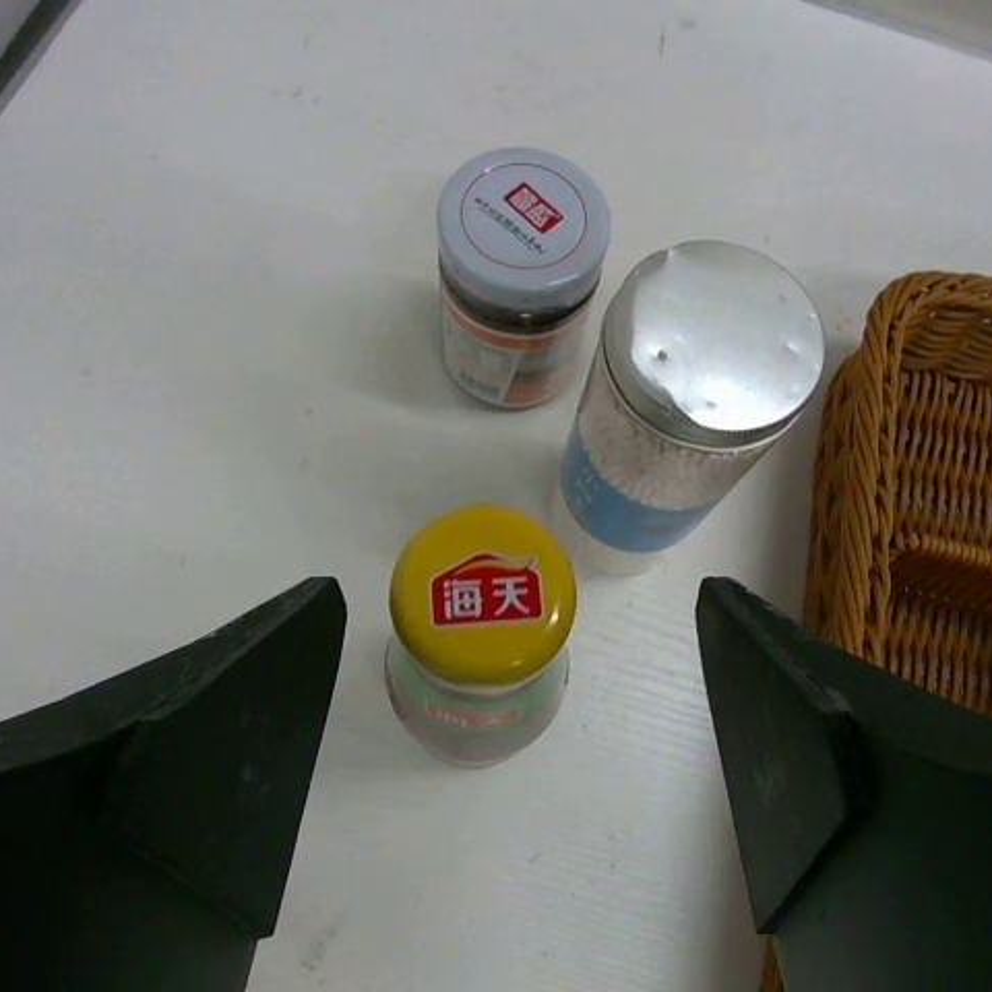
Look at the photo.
<question>Which of the yellow-capped sauce bottle at column 480, row 631 or the white red-marked lid at column 521, row 275 is nearest the gripper's fingertips?</question>
<answer>The yellow-capped sauce bottle</answer>
